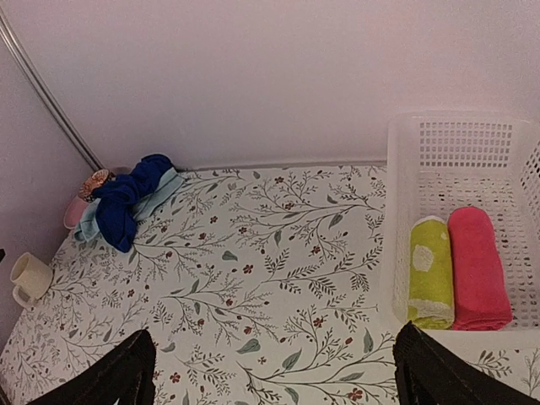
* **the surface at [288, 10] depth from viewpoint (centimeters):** 36
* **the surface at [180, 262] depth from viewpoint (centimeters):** 49
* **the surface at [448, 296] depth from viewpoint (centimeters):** 25
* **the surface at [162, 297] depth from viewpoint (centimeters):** 44
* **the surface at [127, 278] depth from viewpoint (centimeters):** 50
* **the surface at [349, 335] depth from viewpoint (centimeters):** 32
